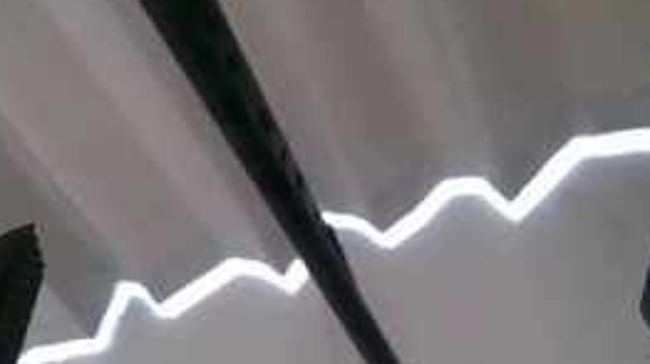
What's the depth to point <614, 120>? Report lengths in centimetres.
About 119.6 cm.
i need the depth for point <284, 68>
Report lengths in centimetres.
About 110.5 cm.
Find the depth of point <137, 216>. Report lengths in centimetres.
About 121.9 cm.
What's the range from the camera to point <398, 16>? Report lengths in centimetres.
About 109.0 cm.
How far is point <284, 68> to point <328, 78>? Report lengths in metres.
About 0.062 m.
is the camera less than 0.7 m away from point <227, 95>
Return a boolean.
True
